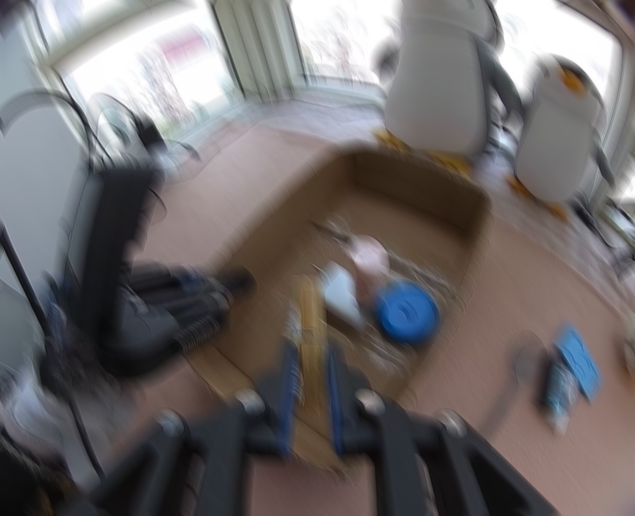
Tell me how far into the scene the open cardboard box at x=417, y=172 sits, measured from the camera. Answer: 24.9 cm
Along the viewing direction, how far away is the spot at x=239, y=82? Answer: 53.9 cm
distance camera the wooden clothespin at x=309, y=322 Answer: 11.5 cm
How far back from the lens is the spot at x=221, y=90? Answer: 52.1 cm
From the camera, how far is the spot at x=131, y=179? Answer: 8.9 cm
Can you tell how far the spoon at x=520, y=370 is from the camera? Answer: 16.4 cm
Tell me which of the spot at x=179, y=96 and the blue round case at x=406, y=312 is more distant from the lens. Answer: the spot at x=179, y=96
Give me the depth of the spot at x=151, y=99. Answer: 40.9 cm
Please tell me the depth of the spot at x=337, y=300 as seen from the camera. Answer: 20.9 cm
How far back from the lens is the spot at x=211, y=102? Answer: 52.0 cm
